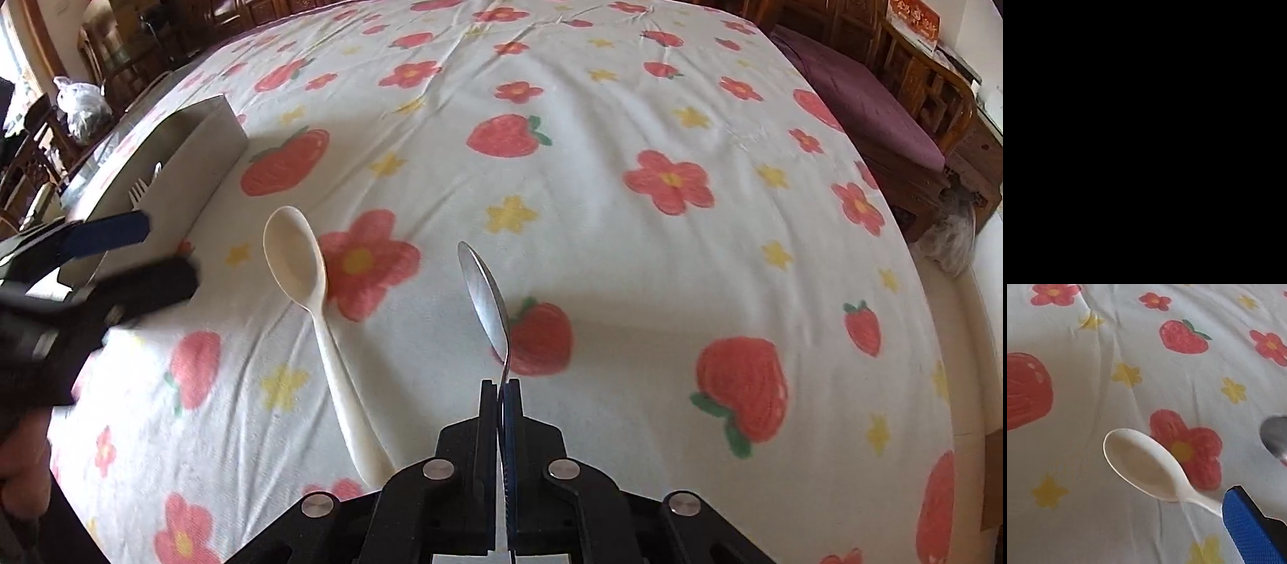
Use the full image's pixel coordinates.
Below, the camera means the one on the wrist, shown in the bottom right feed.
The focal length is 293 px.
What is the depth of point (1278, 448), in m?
0.19
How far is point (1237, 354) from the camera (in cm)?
26.5
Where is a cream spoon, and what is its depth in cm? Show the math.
Position in the image: (1150, 467)
Opposite edges: (1149, 495), (1175, 458)
Apparent span = sqrt((1175 - 1149)^2 + (495 - 458)^2) = 45 px
Physical span ≈ 2.9 cm
Depth = focal length * physical span / apparent span = 293 * 2.9 / 45 = 18.9 cm
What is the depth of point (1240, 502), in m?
0.10
